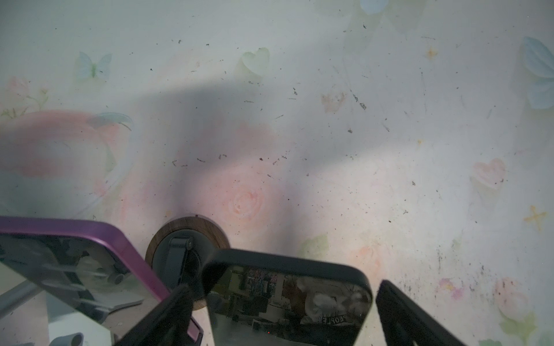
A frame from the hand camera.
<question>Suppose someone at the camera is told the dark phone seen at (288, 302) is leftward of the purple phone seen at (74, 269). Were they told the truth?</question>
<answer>No.</answer>
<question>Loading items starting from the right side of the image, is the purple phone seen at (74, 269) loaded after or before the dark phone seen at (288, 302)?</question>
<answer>After.</answer>
